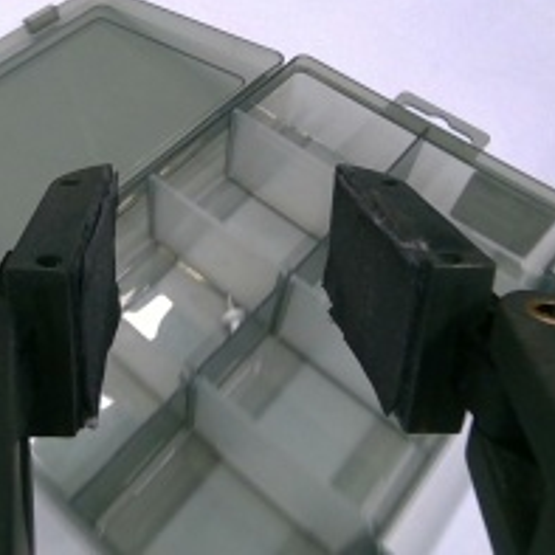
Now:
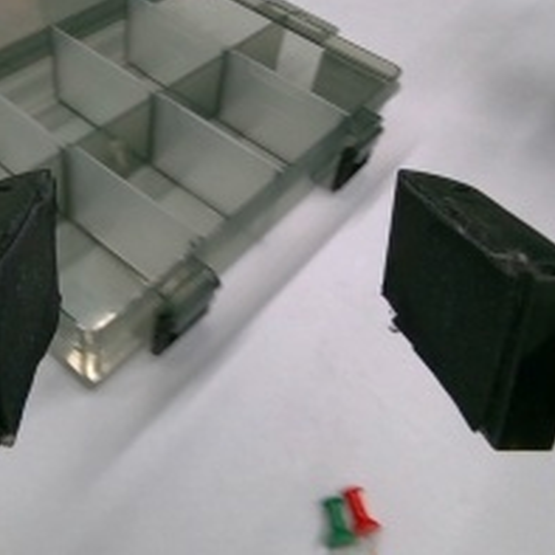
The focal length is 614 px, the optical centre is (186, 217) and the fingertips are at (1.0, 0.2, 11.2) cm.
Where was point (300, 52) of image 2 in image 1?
[442, 168]
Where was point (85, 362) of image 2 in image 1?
out of view
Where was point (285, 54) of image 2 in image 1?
[423, 169]
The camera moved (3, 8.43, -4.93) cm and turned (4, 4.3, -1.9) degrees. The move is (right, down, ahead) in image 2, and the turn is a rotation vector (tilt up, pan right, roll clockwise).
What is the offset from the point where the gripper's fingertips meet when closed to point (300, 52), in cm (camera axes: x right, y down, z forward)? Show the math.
Same point in image 1: (442, 168)
Lens distortion: small
With the camera's turn undone = (442, 168) rotated by (-4, -4.3, 1.9) degrees = (390, 219)
Disparity in y = 219 - 52 = 167 px
Pixels from centre = 219 - 217 = 2 px
Depth = (focal length * move down - pixels from centre * move ahead) / disparity = (614 * 8.43 - 2 * (-4.93)) / 167 = (5176.02 - (-9.86)) / 167 = 5185.88 / 167 = 31.1 cm
Right of the camera = (x - centre x) * depth / focal length = (300 - 186) * 31.1 / 614 = 5.8 cm
Down from the camera = (y - centre y) * depth / focal length = (52 - 217) * 31.1 / 614 = -8.4 cm
Offset = (right, down, depth) - fingertips = (5.8, -8.4, 31.1) - (1.0, 0.2, 11.2) = (4.8, -8.6, 19.9) cm
Between the fingers? no
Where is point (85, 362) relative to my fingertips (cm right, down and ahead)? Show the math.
Same point in image 1: out of view, so can't triangulate
Depth by eye ~ 19.0 cm
Right of the camera = (x - centre x) * depth / focal length = (85 - 186) * 19.0 / 614 = -3.1 cm
Down from the camera = (y - centre y) * depth / focal length = (362 - 217) * 19.0 / 614 = 4.5 cm
Offset = (right, down, depth) - fingertips = (-3.1, 4.5, 19.0) - (1.0, 0.2, 11.2) = (-4.1, 4.3, 7.8) cm
Between the fingers? no
